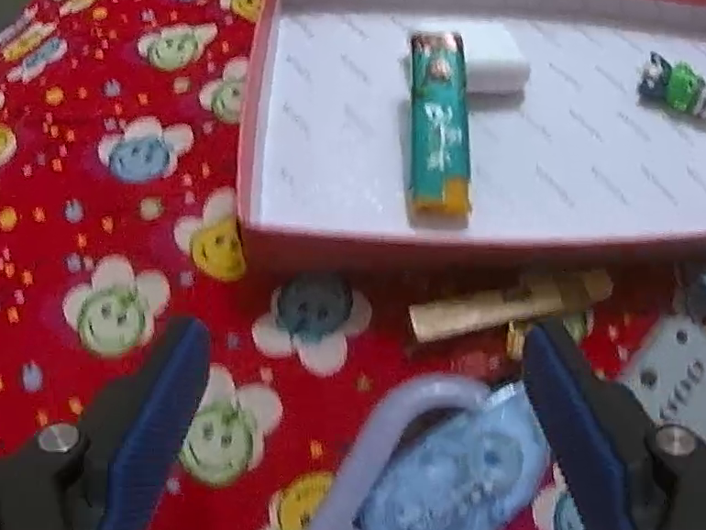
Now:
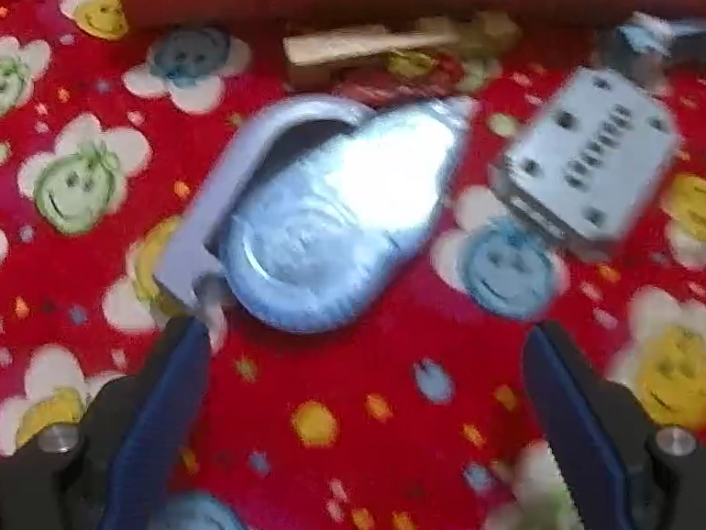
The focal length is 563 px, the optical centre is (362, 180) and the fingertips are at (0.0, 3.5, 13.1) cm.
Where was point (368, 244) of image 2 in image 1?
[482, 508]
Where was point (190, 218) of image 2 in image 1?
[333, 492]
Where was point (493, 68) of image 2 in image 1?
[589, 322]
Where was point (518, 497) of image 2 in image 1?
out of view
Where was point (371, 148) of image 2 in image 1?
[488, 426]
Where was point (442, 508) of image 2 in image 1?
out of view
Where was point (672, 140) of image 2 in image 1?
out of view
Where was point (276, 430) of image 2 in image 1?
out of view
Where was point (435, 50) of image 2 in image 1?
[541, 315]
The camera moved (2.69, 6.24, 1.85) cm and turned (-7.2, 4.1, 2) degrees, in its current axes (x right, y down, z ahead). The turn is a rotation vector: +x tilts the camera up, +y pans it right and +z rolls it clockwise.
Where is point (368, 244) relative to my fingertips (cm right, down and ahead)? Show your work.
Same point in image 1: (482, 508)
Lens distortion: too large to triangulate
Depth by eye ≈ 13.9 cm
Right of the camera = (x − centre x) × depth / focal length = (368 − 362) × 13.9 / 563 = 0.1 cm
Down from the camera = (y − centre y) × depth / focal length = (244 − 180) × 13.9 / 563 = 1.6 cm
From the fingertips = (right, down, depth) − fingertips = (0.1, 1.6, 13.9) − (0.0, 3.5, 13.1) = (0.1, -1.9, 0.8) cm
Between the fingers? maybe
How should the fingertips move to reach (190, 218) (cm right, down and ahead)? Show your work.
Same point in image 1: (333, 492)
Lens distortion: too large to triangulate
Depth by eye ≈ 13.2 cm
Right of the camera ≈ -4.2 cm
Down from the camera ≈ 0.9 cm
From the fingertips = (right, down, depth) − fingertips = (-4.2, 0.9, 13.2) − (0.0, 3.5, 13.1) = (-4.2, -2.6, 0.1) cm
Between the fingers? no
